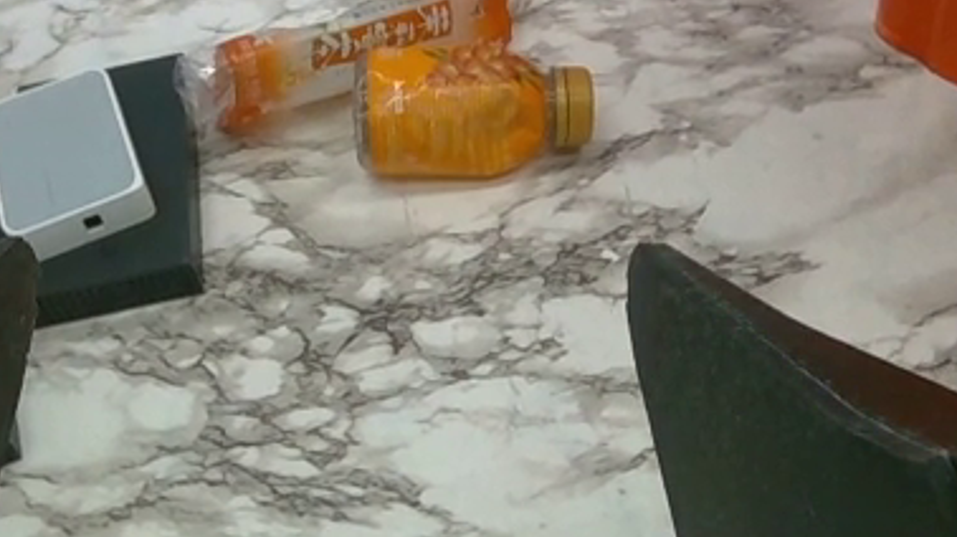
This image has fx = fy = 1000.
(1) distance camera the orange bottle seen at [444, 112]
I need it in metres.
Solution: Around 0.479 metres.
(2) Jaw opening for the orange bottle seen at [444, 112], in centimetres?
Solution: Around 6.4 centimetres.
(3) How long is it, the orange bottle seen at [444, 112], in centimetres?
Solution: Around 11.5 centimetres.
